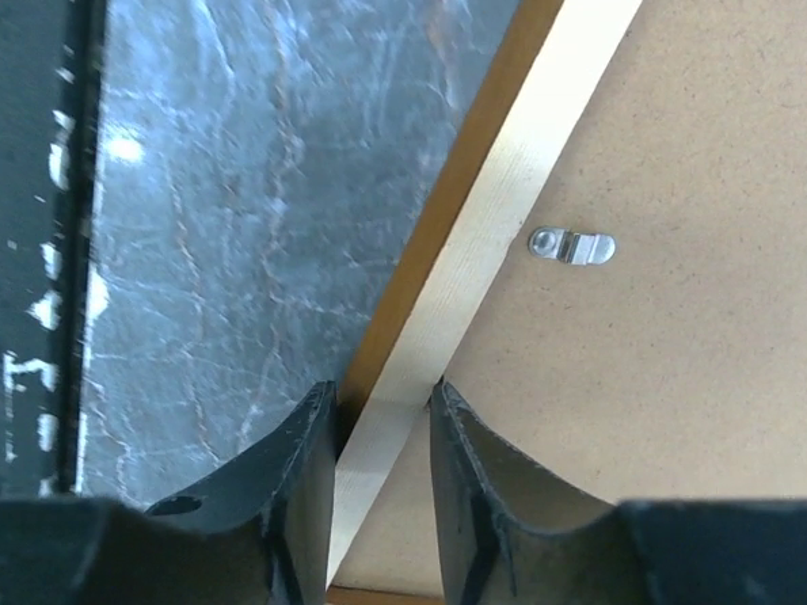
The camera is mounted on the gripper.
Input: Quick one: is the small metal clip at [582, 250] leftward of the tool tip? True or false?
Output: false
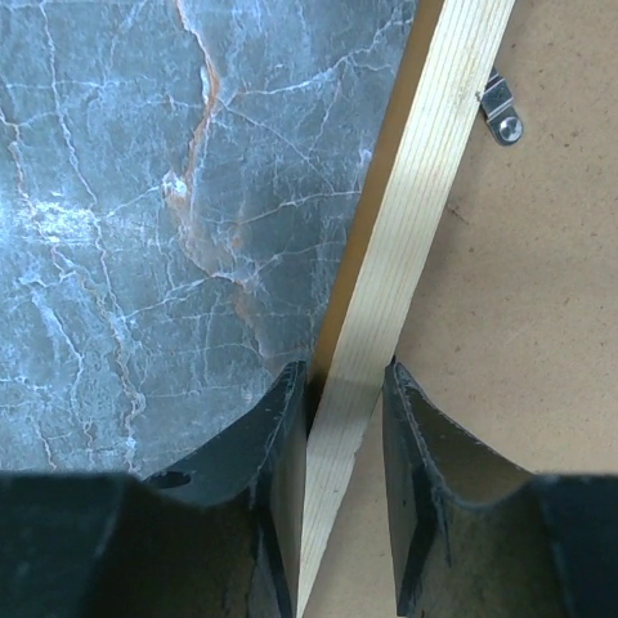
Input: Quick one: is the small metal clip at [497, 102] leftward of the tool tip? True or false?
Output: false
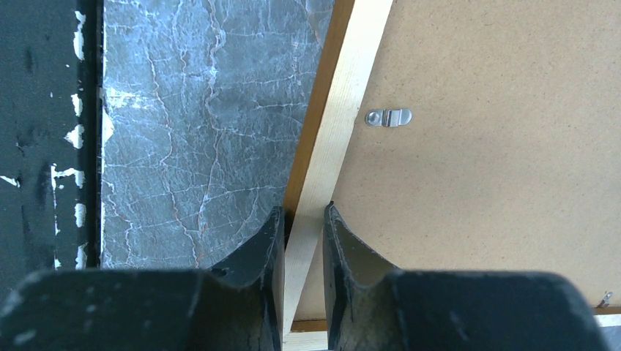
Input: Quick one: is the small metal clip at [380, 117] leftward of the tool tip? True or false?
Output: false
